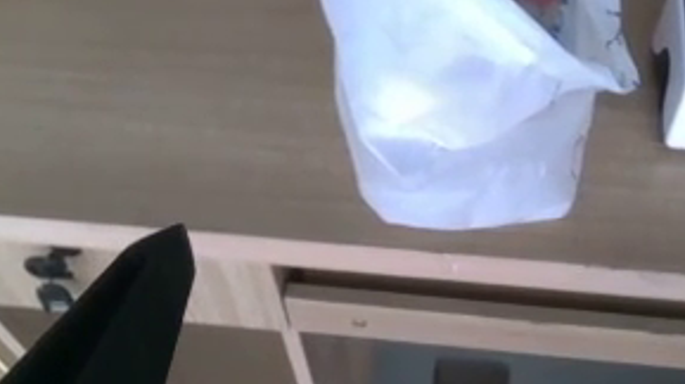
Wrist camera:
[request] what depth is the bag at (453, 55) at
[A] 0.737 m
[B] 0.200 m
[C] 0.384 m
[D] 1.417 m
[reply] [C] 0.384 m
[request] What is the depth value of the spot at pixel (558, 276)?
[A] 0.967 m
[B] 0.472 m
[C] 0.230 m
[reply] [B] 0.472 m
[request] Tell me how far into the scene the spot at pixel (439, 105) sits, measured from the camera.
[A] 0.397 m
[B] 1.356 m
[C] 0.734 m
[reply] [A] 0.397 m
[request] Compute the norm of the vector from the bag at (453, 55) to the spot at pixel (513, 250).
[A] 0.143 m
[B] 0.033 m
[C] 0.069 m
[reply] [A] 0.143 m
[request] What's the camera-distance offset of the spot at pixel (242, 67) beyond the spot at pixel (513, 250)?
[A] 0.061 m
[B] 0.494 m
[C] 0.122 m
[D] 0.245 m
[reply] [C] 0.122 m
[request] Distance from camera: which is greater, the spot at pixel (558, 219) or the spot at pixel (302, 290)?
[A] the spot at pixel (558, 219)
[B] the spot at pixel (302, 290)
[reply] [B] the spot at pixel (302, 290)
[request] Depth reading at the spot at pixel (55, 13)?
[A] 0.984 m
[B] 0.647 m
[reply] [B] 0.647 m
